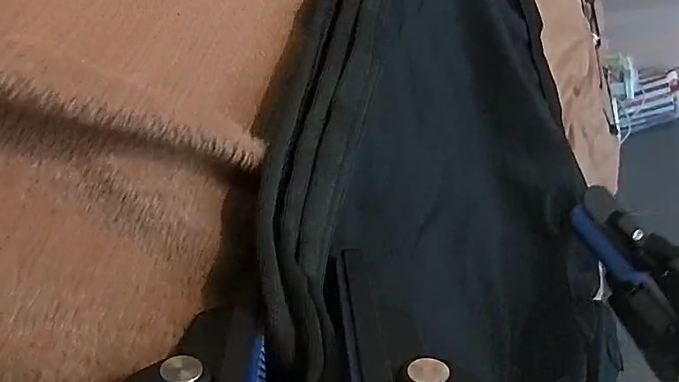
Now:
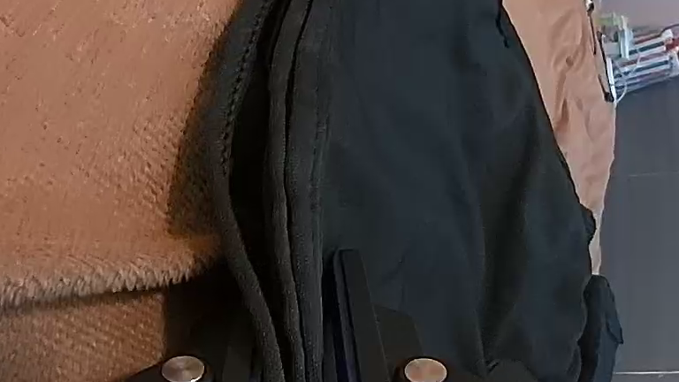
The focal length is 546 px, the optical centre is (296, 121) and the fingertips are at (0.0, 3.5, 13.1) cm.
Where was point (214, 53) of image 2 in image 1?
[303, 8]
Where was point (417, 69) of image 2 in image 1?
[448, 57]
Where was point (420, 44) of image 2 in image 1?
[451, 40]
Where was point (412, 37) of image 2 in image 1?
[444, 29]
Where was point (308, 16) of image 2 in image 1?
out of view
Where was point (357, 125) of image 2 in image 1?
[395, 100]
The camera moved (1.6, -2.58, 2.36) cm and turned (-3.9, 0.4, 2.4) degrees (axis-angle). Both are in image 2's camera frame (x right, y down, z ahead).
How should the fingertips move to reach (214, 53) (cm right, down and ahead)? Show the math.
Same point in image 1: (303, 8)
Lens distortion: small
Corrected for the turn = (303, 8) rotated by (3.9, -0.4, -2.4) degrees = (294, -31)
Disparity in y = -31 - 53 = -84 px
Pixels from centre = -31 - 121 = -152 px
Depth = (focal length · move down - pixels from centre · move ahead) / disparity = (546 · (-2.58) - (-152) · 2.36) / (-84) = (-1408.68 - (-358.72)) / (-84) = -1049.96 / (-84) = 12.5 cm
Right of the camera = (x - centre x) · depth / focal length = (214 - 296) · 12.5 / 546 = -1.9 cm
Down from the camera = (y - centre y) · depth / focal length = (53 - 121) · 12.5 / 546 = -1.6 cm
From the fingertips = (right, down, depth) - fingertips = (-1.9, -1.6, 12.5) - (0.0, 3.5, 13.1) = (-1.9, -5.1, -0.6) cm
Would closing now pinch that exact spot? no
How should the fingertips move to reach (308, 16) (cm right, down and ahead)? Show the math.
Same point in image 1: out of view, so can't triangulate
Estimated depth ≈ 13.1 cm
Right of the camera = (x - centre x) · depth / focal length = (308 - 296) · 13.1 / 546 = 0.3 cm
Down from the camera = (y - centre y) · depth / focal length = (16 - 121) · 13.1 / 546 = -2.5 cm
From the fingertips = (right, down, depth) - fingertips = (0.3, -2.5, 13.1) - (0.0, 3.5, 13.1) = (0.3, -6.0, 0.0) cm
Would closing now pinch that exact spot? no
